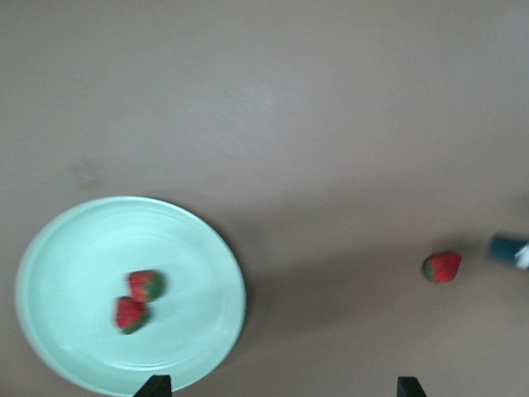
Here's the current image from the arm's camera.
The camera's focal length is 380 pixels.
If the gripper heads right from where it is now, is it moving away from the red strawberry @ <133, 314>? Yep
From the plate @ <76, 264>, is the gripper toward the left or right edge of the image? Right
